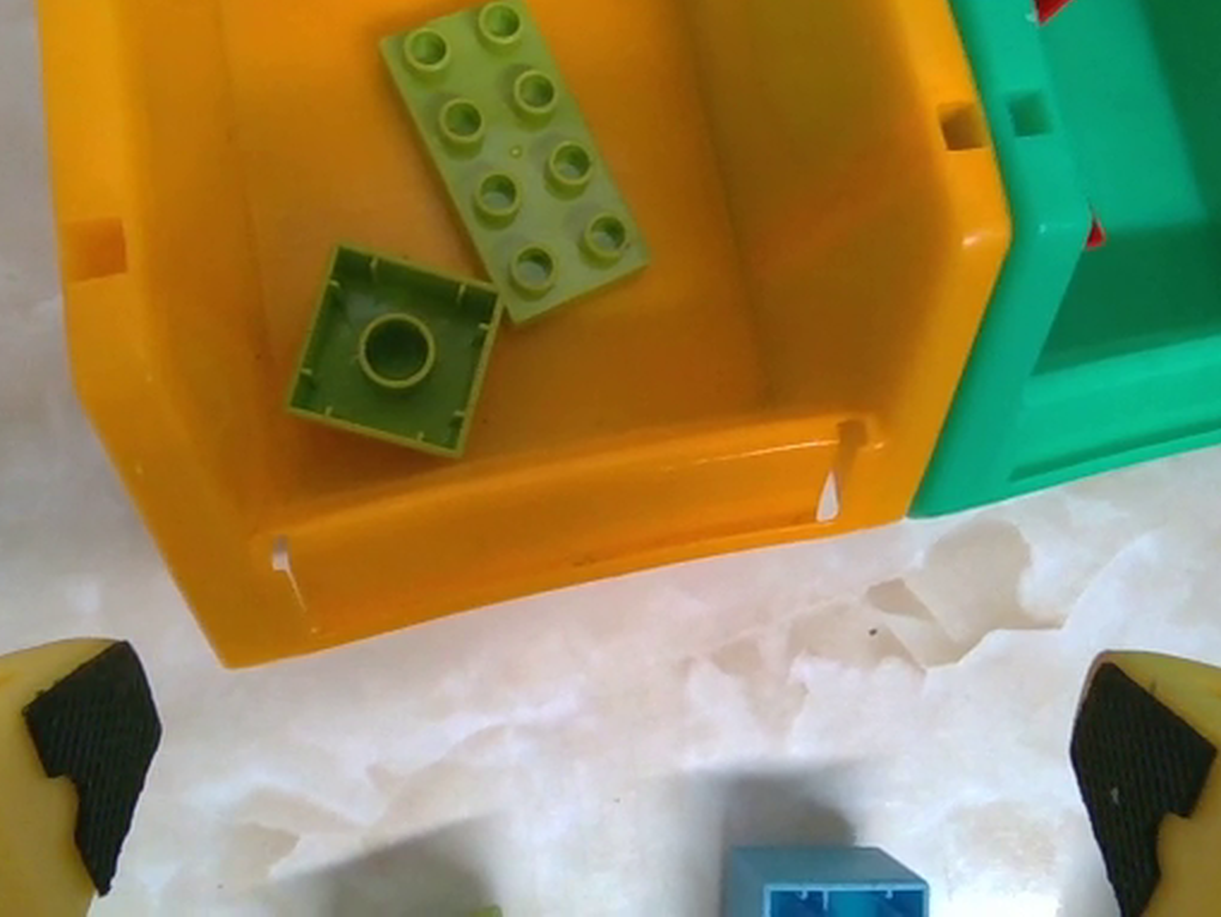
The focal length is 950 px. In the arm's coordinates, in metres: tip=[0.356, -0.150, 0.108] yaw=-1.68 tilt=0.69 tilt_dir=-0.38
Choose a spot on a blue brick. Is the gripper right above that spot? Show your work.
Blue brick: pixel (822, 882)
Spot straight below the gripper: (503, 623)
Error right in the picture ≈ 0.055 m
Error up in the picture ≈ -0.042 m
Picture right, in the arm's axes = (cos(yaw), sin(yaw)) = (cos(-1.68), sin(-1.68)) = (-0.109, -0.994)
Picture up, in the arm's axes = (-sin(yaw), cos(yaw)) = (0.994, -0.109)
Move = error right × picture right + error up × picture up = 0.055 × (-0.109, -0.994) + (-0.042) × (0.994, -0.109) = (-0.048, -0.050) m
New position = tip + move = (0.356, -0.150) + (-0.048, -0.050) = (0.308, -0.200) m
Length of the move = √((-0.048)² + (-0.050)²) = 0.069 m
Lined up (within 0.02 m)? 0.069 ≥ 0.02, so no
